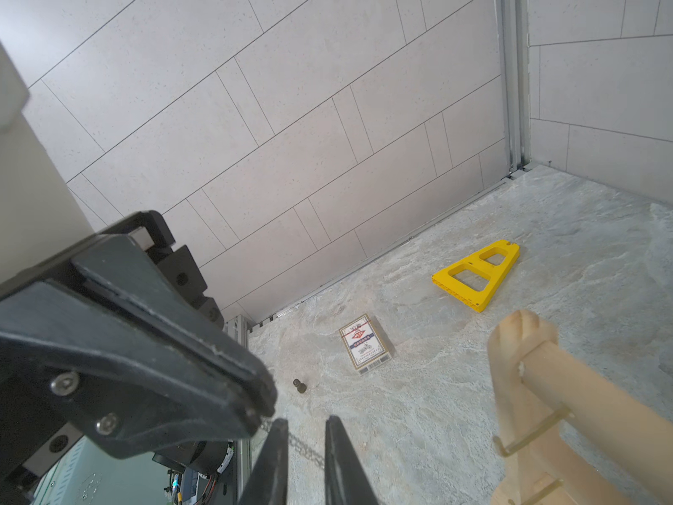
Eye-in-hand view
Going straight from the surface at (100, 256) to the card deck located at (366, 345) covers 43.1cm.
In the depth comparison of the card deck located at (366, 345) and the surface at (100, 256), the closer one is the surface at (100, 256).
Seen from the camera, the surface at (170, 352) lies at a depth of 7.5cm.
